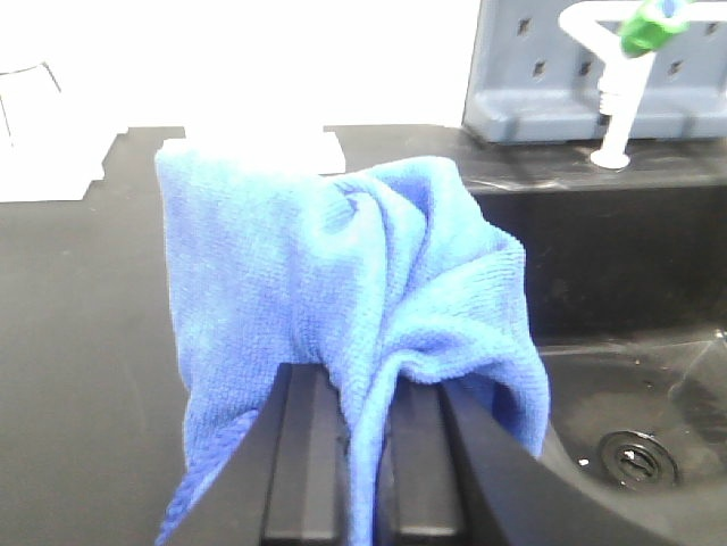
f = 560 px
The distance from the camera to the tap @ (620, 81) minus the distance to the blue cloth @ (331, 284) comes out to 39.3 centimeters.
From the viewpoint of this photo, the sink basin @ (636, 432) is 72.5 centimeters away.
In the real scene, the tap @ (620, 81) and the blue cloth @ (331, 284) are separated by 48.4 centimeters, point to point.
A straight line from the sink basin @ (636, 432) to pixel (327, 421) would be 75.1 centimeters long.
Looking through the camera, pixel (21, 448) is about 35.0 centimeters away.
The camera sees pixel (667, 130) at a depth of 76.4 centimeters.
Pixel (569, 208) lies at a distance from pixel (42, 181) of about 59.1 centimeters.
